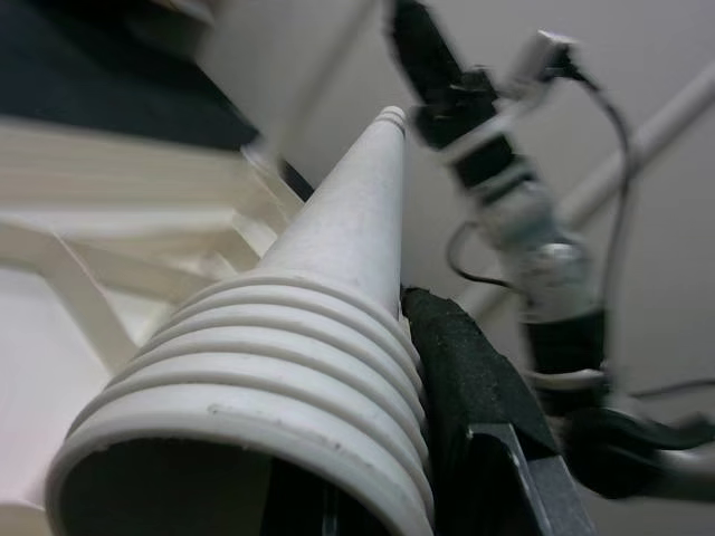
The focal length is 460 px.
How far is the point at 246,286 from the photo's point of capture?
0.067 meters

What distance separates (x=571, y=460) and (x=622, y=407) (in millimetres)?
56

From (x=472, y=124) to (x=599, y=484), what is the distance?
11.14 inches

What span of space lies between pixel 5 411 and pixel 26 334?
5.2 cm

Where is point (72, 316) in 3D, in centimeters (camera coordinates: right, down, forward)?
(-18.3, 3.1, 28.5)

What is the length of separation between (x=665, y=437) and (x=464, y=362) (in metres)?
0.344

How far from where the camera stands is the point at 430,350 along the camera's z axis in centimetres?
7.4

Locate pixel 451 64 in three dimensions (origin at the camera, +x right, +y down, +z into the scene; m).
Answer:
(0.065, -0.146, 0.322)

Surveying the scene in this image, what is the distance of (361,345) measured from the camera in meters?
0.061

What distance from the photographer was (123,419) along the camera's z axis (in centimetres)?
5.2

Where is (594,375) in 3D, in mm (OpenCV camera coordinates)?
(175, 81, 336)

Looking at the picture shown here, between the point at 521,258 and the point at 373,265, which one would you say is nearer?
the point at 373,265

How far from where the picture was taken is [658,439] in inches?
12.66

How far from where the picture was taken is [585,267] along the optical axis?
333mm

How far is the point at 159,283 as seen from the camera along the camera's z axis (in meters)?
0.344

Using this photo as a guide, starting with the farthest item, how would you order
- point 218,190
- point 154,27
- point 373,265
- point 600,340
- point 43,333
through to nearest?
point 154,27
point 218,190
point 600,340
point 43,333
point 373,265

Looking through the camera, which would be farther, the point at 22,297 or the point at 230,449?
the point at 22,297

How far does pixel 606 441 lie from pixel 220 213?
1.323 feet

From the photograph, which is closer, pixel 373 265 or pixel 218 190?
pixel 373 265

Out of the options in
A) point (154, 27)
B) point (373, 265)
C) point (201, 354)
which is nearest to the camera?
point (201, 354)

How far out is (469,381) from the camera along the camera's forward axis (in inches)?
2.55

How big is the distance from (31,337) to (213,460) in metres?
0.249

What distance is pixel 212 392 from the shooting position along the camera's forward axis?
55mm
